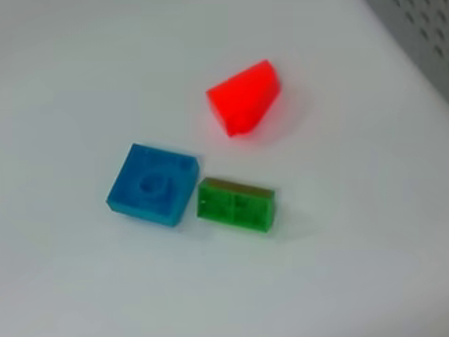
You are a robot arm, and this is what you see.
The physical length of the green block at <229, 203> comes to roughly 3 cm.
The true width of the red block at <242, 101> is 3 cm.
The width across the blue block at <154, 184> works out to 3 cm.
